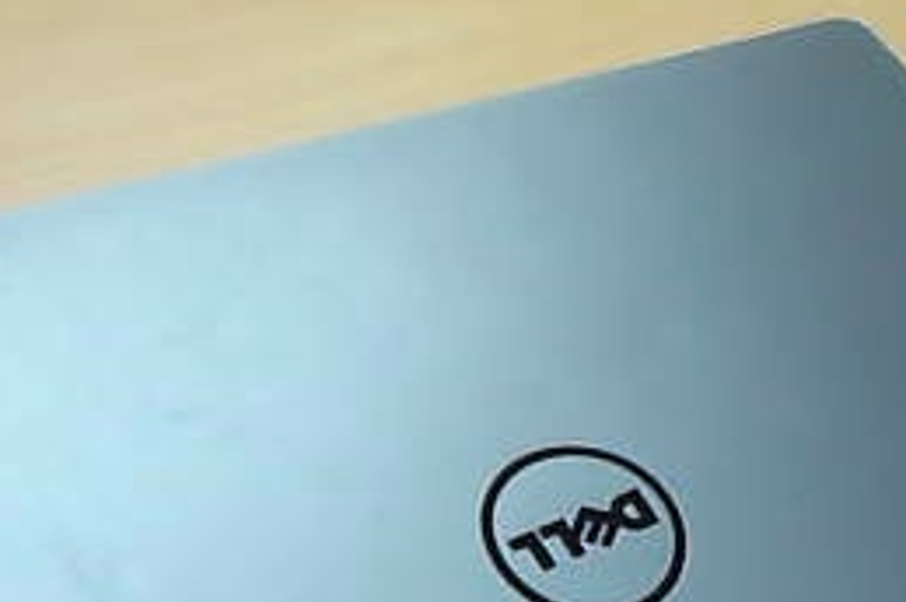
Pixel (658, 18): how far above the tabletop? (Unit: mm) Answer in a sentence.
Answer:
Pixel (658, 18) is 0 mm above the tabletop.
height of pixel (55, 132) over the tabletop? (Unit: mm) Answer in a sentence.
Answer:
Pixel (55, 132) is 0 mm above the tabletop.
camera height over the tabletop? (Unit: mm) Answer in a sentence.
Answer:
The camera is 267 mm above the tabletop.
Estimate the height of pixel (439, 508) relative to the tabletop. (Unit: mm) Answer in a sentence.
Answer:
Relative to the tabletop, the height of pixel (439, 508) is 21 mm.
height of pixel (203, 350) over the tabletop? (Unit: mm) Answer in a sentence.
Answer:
Pixel (203, 350) is 22 mm above the tabletop.
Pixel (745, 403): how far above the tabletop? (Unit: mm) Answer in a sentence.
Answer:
Measured up from the tabletop, pixel (745, 403) is at 21 mm.
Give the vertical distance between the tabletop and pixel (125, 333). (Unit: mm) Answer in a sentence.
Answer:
Pixel (125, 333) is 22 mm above the tabletop.
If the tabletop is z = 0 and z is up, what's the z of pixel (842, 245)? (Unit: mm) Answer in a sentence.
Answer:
Relative to the tabletop, the height of pixel (842, 245) is 21 mm.
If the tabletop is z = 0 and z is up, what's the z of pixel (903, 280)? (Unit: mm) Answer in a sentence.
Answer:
Relative to the tabletop, the height of pixel (903, 280) is 21 mm.
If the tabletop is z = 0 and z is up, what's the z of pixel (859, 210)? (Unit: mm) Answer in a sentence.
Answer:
Pixel (859, 210) is 21 mm above the tabletop.
